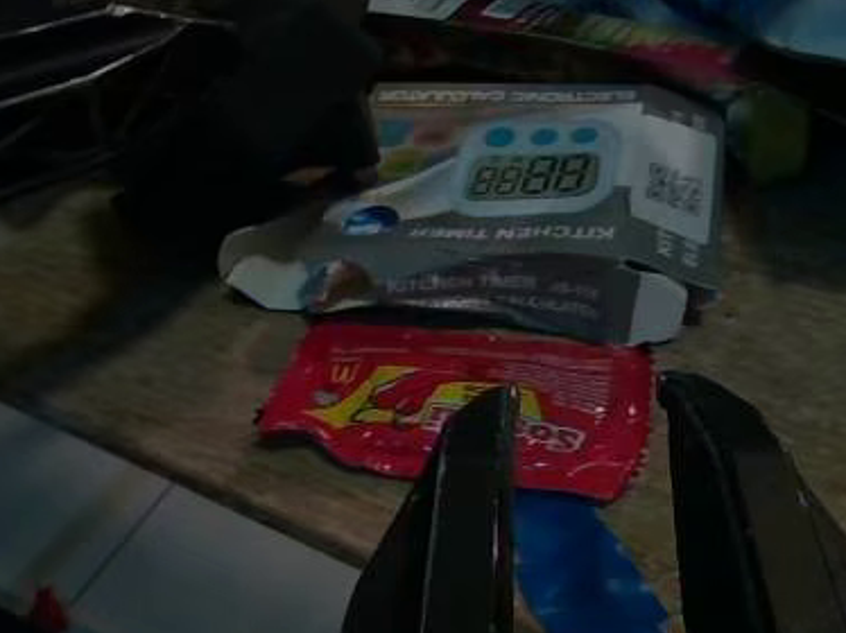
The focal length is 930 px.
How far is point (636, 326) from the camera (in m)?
0.198
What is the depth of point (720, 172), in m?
0.232
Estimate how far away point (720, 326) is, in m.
0.206
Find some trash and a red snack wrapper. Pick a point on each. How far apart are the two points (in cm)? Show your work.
Trash: pixel (550, 209), depth ≈ 21.6 cm
Red snack wrapper: pixel (374, 392), depth ≈ 19.5 cm
Difference across the image ≈ 5.5 cm
Depth difference = 21.6 − 19.5 = 2.1 cm
Total distance = √(difference across the image² + depth difference²) = √(5.5² + 2.1²) = 5.9 cm
